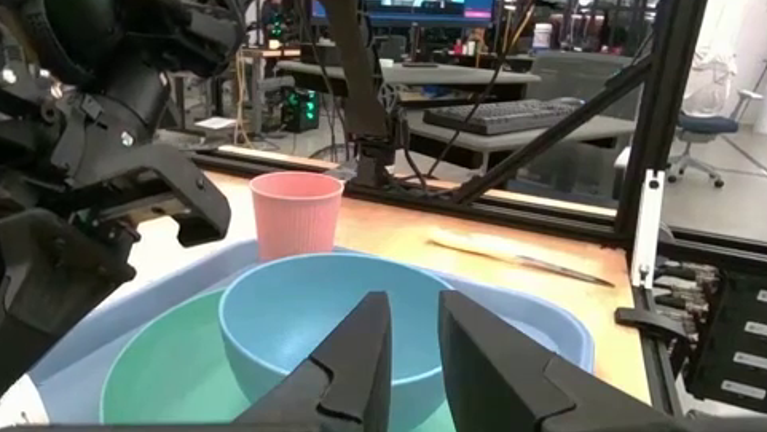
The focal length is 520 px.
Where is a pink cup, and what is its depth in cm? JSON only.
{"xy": [295, 209], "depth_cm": 42.5}
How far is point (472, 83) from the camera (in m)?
1.33
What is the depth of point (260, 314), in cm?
33.4
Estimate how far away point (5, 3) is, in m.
0.24
